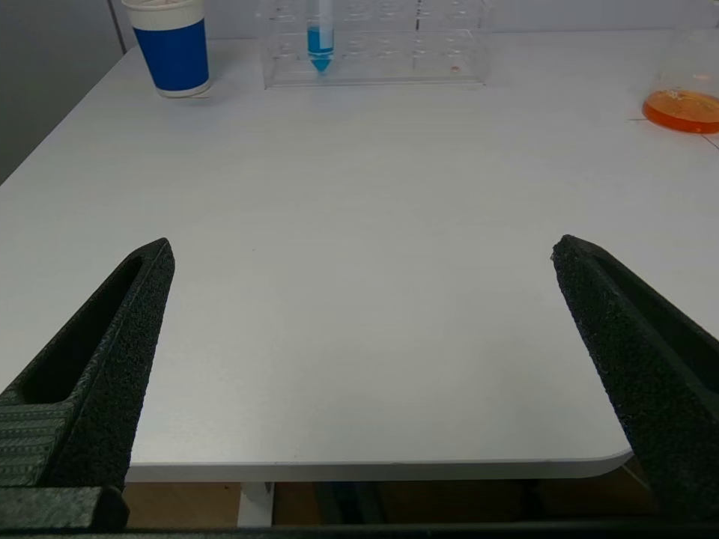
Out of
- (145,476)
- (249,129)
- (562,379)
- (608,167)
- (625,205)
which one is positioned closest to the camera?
(145,476)

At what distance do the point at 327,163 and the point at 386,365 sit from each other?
8.14 inches

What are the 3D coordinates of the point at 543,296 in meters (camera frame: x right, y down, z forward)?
(0.108, 0.016, 0.291)

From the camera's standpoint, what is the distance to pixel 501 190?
1.224 ft

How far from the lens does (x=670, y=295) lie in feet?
0.964

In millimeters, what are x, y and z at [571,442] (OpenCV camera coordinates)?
(95, 78, 223)

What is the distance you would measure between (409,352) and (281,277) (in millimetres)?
94

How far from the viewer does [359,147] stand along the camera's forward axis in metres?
0.423

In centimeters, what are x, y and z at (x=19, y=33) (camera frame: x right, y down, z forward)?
(-50.3, -34.9, 67.6)

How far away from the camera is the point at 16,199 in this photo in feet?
1.182

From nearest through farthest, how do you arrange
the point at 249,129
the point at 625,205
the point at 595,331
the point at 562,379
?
1. the point at 595,331
2. the point at 562,379
3. the point at 625,205
4. the point at 249,129

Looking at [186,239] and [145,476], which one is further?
[186,239]

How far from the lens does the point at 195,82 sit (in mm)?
500

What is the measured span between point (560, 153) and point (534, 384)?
24.2cm

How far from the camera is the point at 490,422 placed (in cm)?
23.0

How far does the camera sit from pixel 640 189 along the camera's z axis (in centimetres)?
37.5

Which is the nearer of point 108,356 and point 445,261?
point 108,356

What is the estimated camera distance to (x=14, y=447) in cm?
6.5

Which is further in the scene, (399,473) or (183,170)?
(183,170)

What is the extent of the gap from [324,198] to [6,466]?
1.025 feet

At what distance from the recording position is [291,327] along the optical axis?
0.271 metres

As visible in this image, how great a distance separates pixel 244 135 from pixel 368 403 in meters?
0.296

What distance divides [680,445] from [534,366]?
181 millimetres
